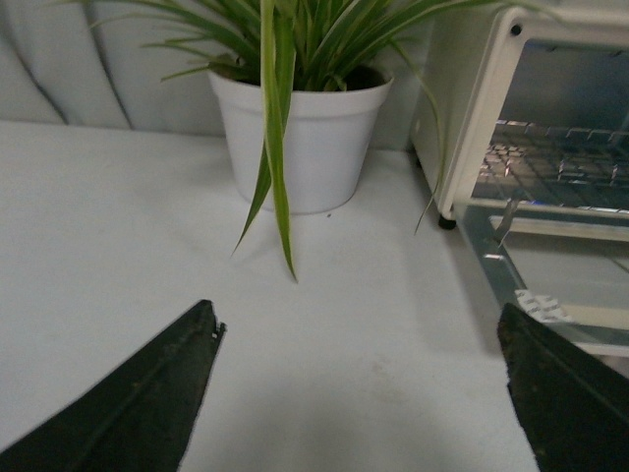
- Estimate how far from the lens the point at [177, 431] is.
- 8.0cm
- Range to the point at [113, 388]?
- 6.7cm
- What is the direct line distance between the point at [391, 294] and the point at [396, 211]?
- 13.4cm
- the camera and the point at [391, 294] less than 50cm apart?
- Yes
